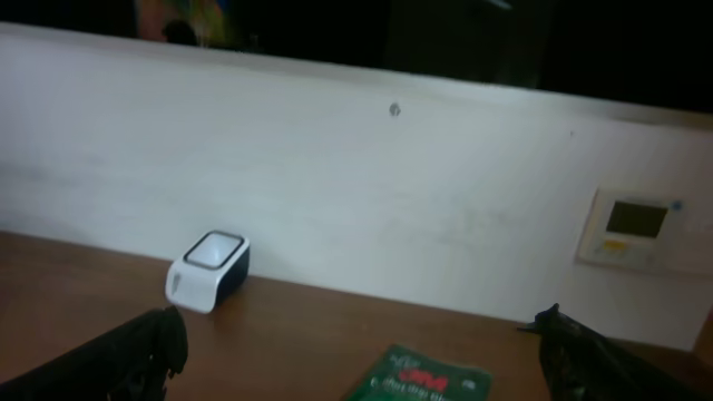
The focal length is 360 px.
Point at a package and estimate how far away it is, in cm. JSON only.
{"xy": [407, 377], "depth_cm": 44.6}
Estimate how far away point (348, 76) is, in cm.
56.1
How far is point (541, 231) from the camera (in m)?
0.59
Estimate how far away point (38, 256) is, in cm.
63.6
